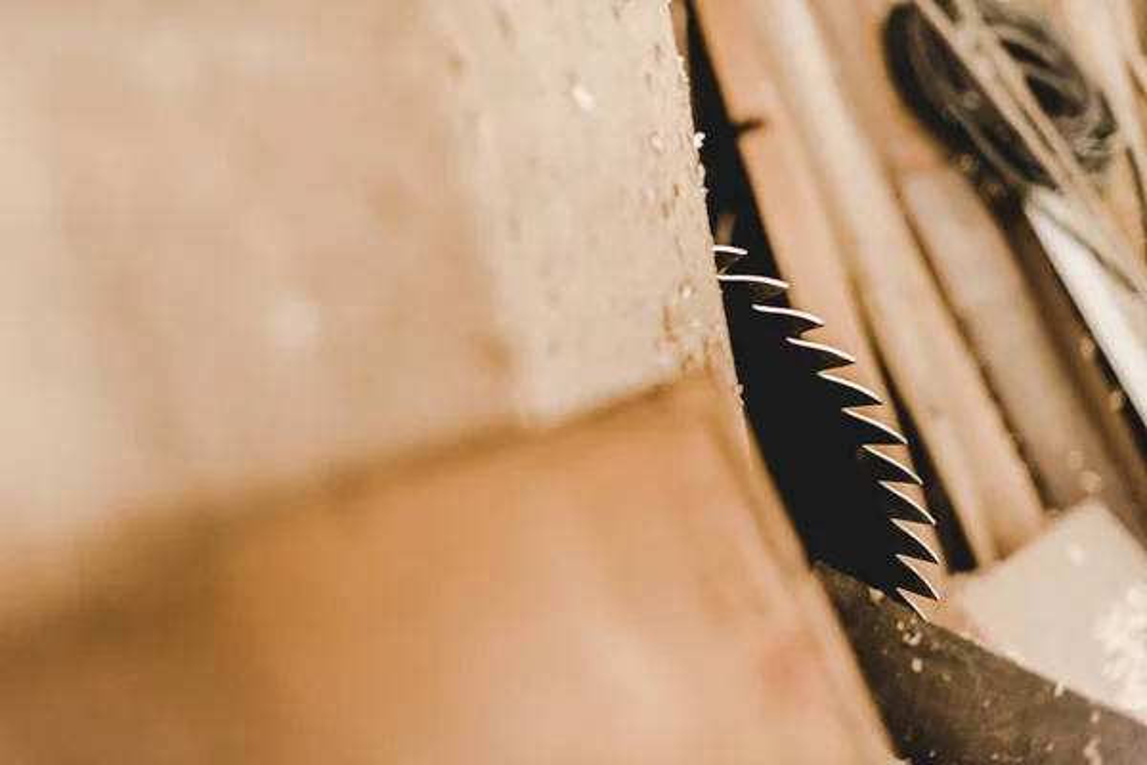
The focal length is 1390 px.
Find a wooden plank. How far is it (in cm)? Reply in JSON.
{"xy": [1016, 350], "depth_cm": 105.1}
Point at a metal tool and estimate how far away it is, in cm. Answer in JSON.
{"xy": [821, 438], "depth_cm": 55.2}
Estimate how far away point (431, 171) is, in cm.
34.8
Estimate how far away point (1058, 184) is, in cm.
107.4
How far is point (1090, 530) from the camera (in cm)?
93.4
